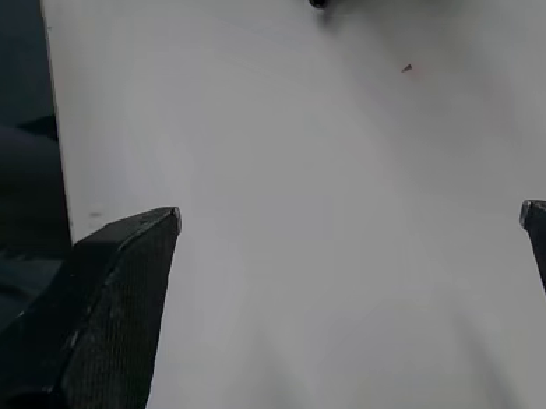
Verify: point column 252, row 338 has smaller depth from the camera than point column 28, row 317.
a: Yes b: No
b: No

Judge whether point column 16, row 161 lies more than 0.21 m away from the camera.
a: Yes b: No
a: Yes

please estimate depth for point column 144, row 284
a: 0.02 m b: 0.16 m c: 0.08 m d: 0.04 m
c: 0.08 m

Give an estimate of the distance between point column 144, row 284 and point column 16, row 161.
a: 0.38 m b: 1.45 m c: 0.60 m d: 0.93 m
a: 0.38 m

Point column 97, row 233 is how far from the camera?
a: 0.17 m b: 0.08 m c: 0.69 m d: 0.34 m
b: 0.08 m

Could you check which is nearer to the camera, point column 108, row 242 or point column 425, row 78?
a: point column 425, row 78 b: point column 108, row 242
b: point column 108, row 242

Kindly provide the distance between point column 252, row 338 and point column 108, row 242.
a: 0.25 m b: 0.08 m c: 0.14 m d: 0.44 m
c: 0.14 m

